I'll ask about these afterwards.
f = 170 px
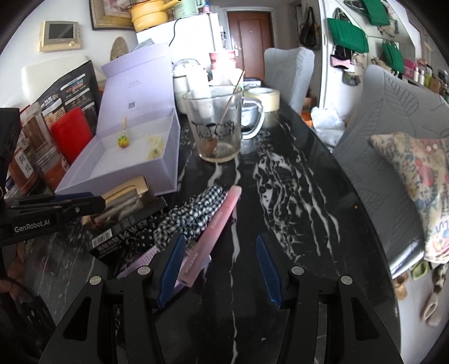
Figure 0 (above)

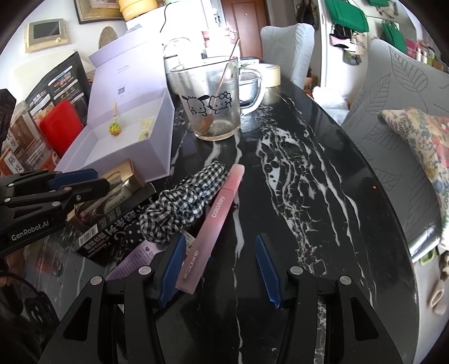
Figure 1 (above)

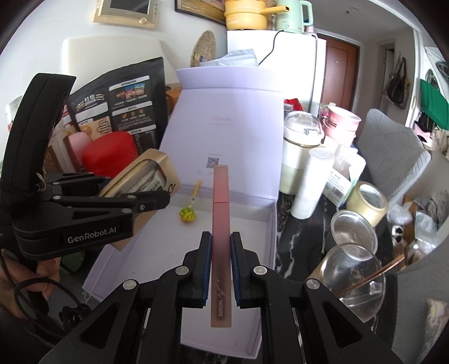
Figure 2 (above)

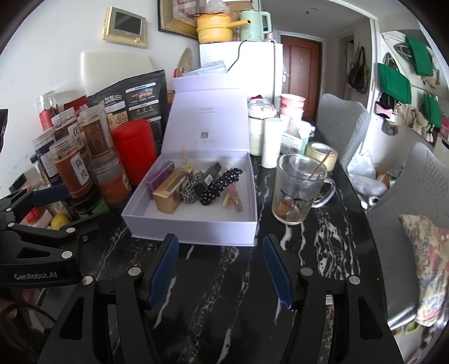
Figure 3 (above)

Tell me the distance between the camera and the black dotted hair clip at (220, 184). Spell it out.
thirty-three centimetres
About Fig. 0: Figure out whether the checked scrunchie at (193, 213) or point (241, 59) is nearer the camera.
the checked scrunchie at (193, 213)
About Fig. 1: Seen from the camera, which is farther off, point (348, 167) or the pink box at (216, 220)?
point (348, 167)
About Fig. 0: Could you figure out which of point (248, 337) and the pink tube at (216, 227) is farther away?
the pink tube at (216, 227)
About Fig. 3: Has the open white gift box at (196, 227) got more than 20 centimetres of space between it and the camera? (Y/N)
Y
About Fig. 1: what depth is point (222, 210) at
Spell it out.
fourteen centimetres
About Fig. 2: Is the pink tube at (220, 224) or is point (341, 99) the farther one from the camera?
point (341, 99)
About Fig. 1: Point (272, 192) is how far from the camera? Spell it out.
seventeen centimetres
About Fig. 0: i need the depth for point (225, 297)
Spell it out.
thirteen centimetres
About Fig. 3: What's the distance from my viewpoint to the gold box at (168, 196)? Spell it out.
thirty centimetres
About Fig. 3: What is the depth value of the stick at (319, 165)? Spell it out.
twenty-six centimetres
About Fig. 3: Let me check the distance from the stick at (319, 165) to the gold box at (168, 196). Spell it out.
twenty-seven centimetres
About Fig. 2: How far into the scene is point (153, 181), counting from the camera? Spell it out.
sixteen centimetres
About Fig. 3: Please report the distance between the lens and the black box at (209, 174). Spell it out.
thirty-five centimetres
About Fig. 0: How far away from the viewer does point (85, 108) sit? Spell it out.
thirty-three centimetres
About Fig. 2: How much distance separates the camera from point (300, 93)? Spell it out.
seventy centimetres
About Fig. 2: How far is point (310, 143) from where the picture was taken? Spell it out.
twenty-six centimetres
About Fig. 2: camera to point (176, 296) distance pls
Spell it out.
six centimetres
